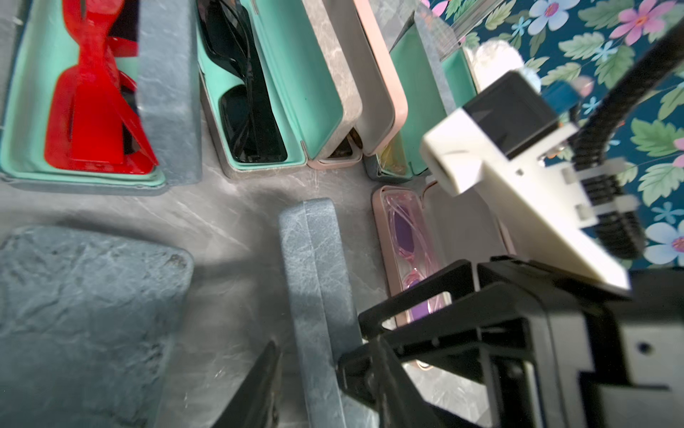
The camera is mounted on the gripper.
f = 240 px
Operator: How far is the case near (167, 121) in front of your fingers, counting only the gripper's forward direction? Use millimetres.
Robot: Roughly 30 millimetres ahead of the tips.
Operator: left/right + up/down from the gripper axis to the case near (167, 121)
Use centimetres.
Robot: It's 6.1 centimetres to the left and 7.7 centimetres up.
